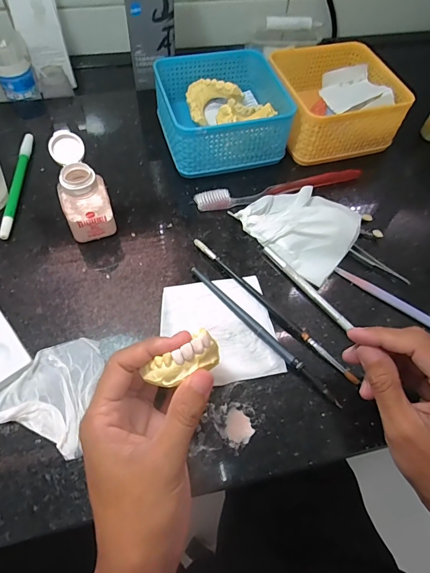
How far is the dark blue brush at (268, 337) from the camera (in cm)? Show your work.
Edge pixels: (191, 268), (342, 408)
Real size parallel to the image plane ≈ 17.5 cm
Size in pixels = sqrt((342 - 191)^2 + (408 - 268)^2) = 206 px
Focal length ≈ 380 px
Depth = focal length * real size / size in pixels = 380 * 17.5 / 206 = 32.3 cm
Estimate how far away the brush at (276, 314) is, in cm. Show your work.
Edge pixels: (193, 242), (358, 384)
Real size parallel to the image plane ≈ 19.2 cm
Size in pixels = sqrt((358 - 193)^2 + (384 - 242)^2) = 218 px
Depth = focal length * real size / size in pixels = 380 * 19.2 / 218 = 33.5 cm
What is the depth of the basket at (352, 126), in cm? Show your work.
Edge pixels: (292, 124), (415, 99)
Real size parallel to the image plane ≈ 15.1 cm
Size in pixels = sqrt((415 - 292)^2 + (124 - 99)^2) = 126 px
Depth = focal length * real size / size in pixels = 380 * 15.1 / 126 = 45.5 cm
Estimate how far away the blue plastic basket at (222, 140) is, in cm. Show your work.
Edge pixels: (156, 113), (295, 113)
Real size parallel to the image plane ≈ 16.0 cm
Size in pixels = 295 - 156 = 139 px
Depth = focal length * real size / size in pixels = 380 * 16.0 / 139 = 43.7 cm
